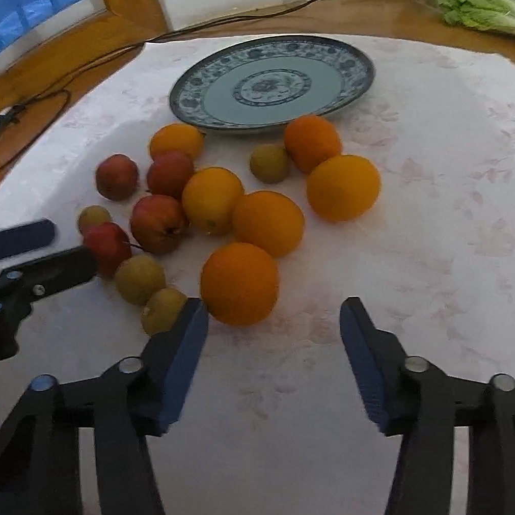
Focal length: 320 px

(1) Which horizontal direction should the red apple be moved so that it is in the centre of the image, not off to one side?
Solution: Right
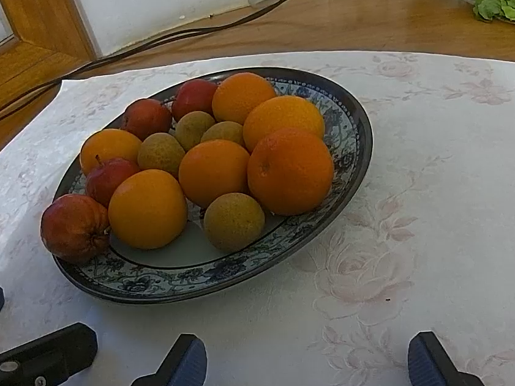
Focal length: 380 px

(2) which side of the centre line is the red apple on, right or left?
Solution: Left
